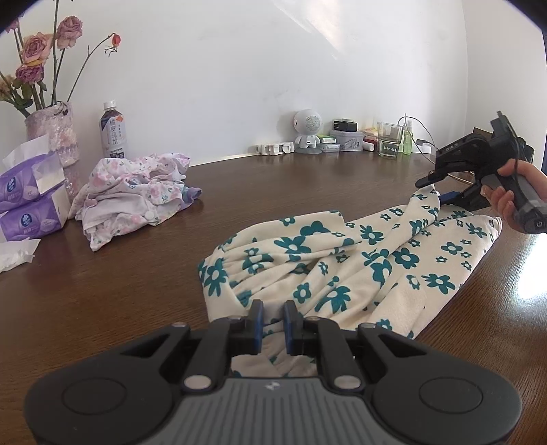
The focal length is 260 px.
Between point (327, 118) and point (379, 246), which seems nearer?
point (379, 246)

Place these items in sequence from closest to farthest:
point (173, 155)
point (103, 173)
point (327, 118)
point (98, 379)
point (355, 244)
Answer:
point (98, 379), point (355, 244), point (103, 173), point (173, 155), point (327, 118)

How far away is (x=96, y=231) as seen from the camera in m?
0.284

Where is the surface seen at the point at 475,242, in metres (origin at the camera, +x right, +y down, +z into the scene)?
(0.256, -0.007, 0.246)

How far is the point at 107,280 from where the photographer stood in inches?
9.07

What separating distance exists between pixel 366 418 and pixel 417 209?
1.018ft

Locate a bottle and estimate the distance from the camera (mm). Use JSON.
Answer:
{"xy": [113, 131], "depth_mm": 443}

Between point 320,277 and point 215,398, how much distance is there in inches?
5.76

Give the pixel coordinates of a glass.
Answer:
(388,138)

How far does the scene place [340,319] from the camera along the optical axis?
0.509 ft

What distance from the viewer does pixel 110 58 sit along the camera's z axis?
0.386 metres

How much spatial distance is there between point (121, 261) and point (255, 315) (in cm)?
22.1

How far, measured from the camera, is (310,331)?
101 millimetres

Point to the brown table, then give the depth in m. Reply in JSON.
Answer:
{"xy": [102, 291], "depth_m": 0.215}

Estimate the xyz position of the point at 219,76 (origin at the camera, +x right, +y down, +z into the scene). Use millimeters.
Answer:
(-142, -451, 551)

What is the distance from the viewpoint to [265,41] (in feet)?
1.784

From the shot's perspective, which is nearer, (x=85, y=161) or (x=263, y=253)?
(x=263, y=253)

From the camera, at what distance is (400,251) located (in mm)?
246

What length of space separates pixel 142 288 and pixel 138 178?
0.221 meters

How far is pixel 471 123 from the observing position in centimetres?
109.3
